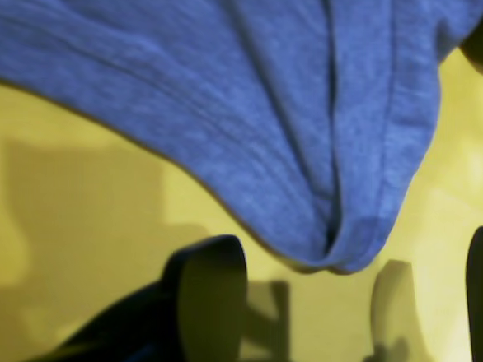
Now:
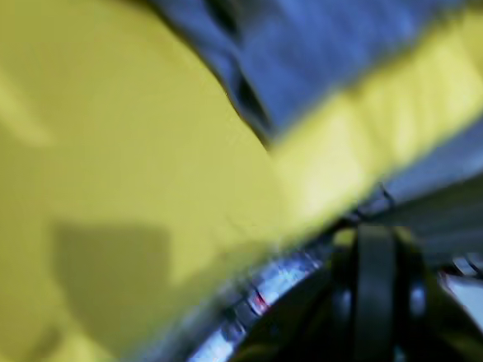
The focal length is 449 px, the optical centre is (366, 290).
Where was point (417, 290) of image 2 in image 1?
on the gripper
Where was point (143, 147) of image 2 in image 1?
[325, 350]
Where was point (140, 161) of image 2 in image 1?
out of view
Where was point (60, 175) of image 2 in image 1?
out of view
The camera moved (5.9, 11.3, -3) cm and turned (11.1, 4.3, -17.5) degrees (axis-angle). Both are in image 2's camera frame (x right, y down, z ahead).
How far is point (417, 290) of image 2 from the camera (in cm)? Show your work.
Same point in image 1: it moves with the camera, so can't triangulate
Depth by eye ≈ 9.6 cm
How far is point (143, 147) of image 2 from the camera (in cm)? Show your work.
Same point in image 1: (325, 350)
Lens distortion: small
Without the rotation = (325, 350) rotated by (-11.1, -4.3, 17.5) degrees = (258, 420)
Disparity in y = 420 - 147 = 273 px
Pixels from centre = 420 - 290 = 130 px
Depth = (focal length * move down - pixels from centre * move ahead) / disparity = (449 * 11.3 - 130 * (-3)) / 273 = (5073.7 - (-390)) / 273 = 5463.7 / 273 = 20.0 cm
